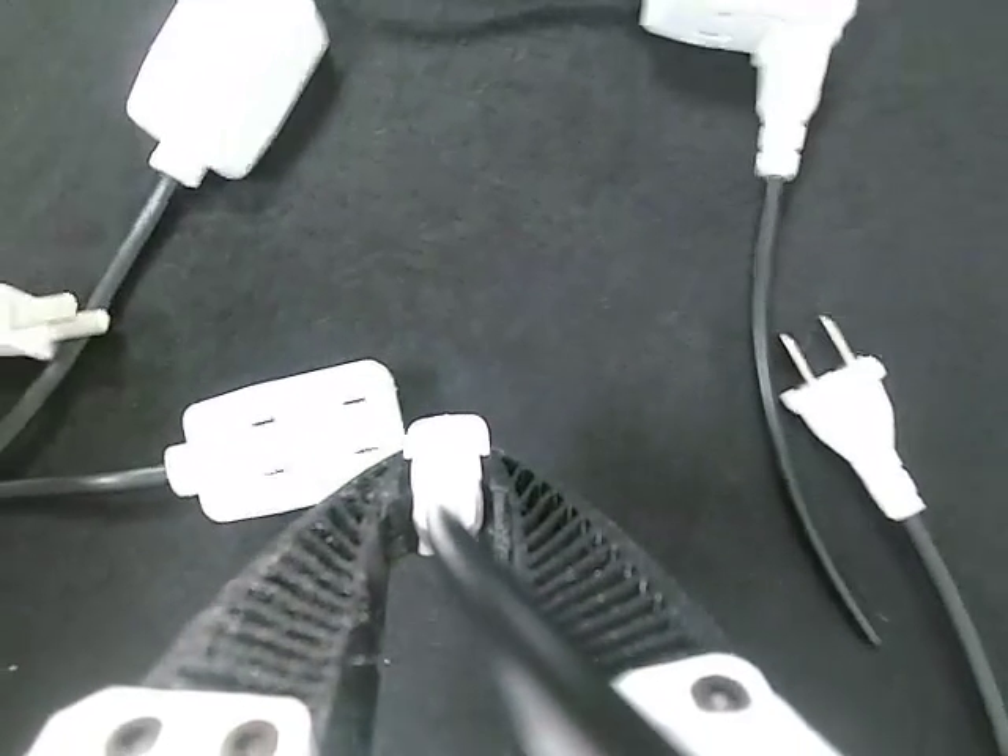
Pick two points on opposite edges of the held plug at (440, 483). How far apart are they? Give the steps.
Physical span ≈ 1.2 cm
Opposite edges: (412, 488), (482, 477)
Span in the image = √((482 − 412)² + (488 − 477)²) = 71 px
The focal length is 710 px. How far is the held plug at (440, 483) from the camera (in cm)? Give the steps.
Depth = focal length × physical span ÷ span in the image = 710 × 1.2 ÷ 71 = 12.0 cm
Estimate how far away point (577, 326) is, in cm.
19.4
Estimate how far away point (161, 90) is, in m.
0.179
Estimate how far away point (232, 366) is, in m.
0.188
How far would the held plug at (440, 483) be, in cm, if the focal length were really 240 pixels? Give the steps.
Depth = focal length × physical span ÷ span in the image = 240 × 1.2 ÷ 71 = 4.1 cm
